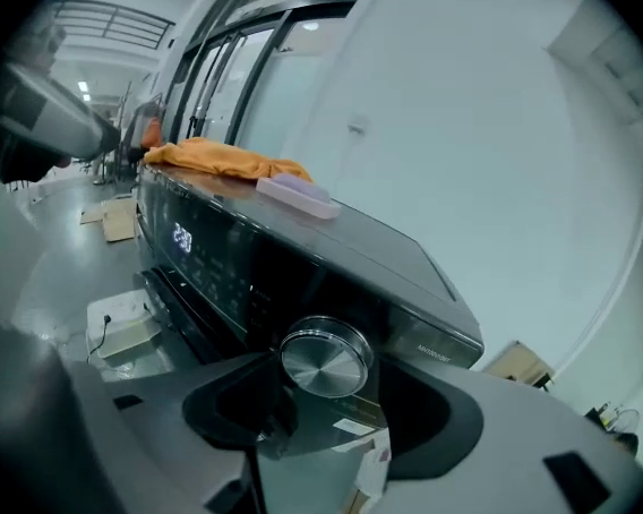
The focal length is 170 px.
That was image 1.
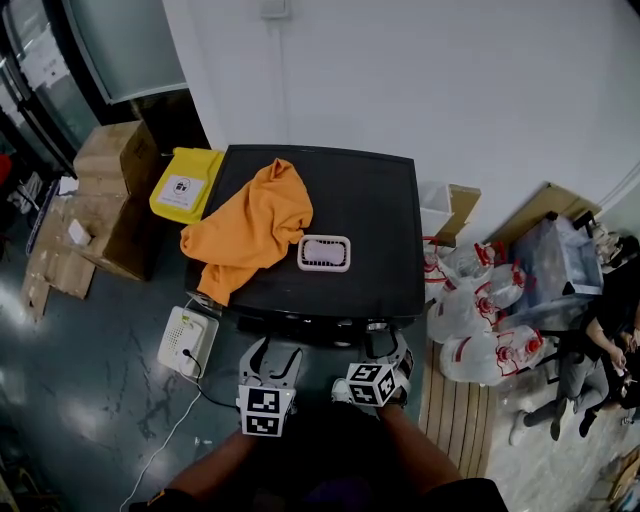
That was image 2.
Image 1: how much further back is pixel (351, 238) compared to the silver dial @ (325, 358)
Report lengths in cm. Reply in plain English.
Relative to the camera, pixel (351, 238) is deeper than the silver dial @ (325, 358) by 5.4 centimetres.

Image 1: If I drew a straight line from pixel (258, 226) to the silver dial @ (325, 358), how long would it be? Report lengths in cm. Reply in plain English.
The actual distance between pixel (258, 226) and the silver dial @ (325, 358) is close to 10.1 centimetres.

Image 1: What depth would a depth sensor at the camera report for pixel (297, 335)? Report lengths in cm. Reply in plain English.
The depth of pixel (297, 335) is 10.3 centimetres.

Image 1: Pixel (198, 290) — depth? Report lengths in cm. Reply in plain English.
The range from the camera to pixel (198, 290) is 16.0 centimetres.

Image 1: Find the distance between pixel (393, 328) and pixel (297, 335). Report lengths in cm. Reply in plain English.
The distance of pixel (393, 328) from pixel (297, 335) is about 6.2 centimetres.

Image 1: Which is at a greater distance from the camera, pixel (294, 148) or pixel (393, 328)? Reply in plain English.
Between pixel (294, 148) and pixel (393, 328), the one lying at greater depth is pixel (294, 148).

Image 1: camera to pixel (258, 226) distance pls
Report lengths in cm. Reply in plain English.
The picture puts pixel (258, 226) at a depth of 11.9 centimetres.

